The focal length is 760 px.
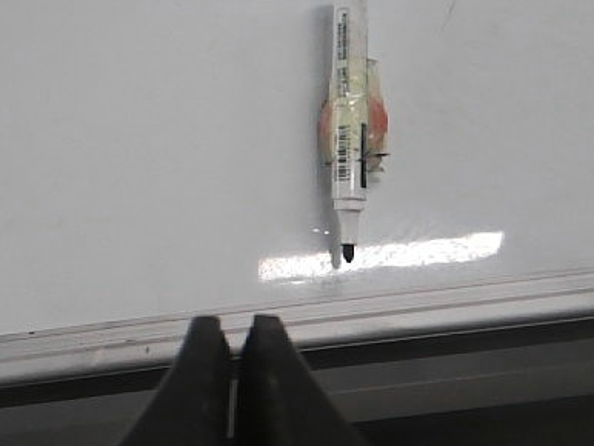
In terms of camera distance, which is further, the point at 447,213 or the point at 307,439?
the point at 447,213

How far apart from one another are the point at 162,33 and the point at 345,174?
0.108 m

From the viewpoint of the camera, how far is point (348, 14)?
12.91 inches

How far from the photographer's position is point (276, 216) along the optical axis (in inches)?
13.37

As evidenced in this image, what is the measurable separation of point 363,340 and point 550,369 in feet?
0.324

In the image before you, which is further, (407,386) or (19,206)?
(407,386)

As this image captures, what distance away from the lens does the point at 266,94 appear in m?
0.345

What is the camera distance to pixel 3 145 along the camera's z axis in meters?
0.327

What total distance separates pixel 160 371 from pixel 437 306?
123mm

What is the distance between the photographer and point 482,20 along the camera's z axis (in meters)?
0.360

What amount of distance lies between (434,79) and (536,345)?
128 mm

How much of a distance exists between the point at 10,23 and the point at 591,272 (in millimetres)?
284

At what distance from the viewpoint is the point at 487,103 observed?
14.02 inches

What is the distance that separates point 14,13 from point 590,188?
0.274m

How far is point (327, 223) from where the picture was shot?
342 millimetres

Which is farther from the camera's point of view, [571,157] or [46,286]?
[571,157]

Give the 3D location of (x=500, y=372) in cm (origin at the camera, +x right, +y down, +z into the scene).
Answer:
(9.3, 6.8, 36.8)

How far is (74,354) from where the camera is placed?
0.319 meters

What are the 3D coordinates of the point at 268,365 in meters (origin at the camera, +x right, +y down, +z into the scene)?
(-0.004, 0.018, 0.097)

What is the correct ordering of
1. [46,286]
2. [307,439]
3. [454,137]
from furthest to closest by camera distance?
1. [454,137]
2. [46,286]
3. [307,439]

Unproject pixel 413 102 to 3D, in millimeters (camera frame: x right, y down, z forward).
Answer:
(54, -56, 353)

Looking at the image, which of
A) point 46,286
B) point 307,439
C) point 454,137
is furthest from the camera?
point 454,137

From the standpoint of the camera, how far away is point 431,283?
345 millimetres
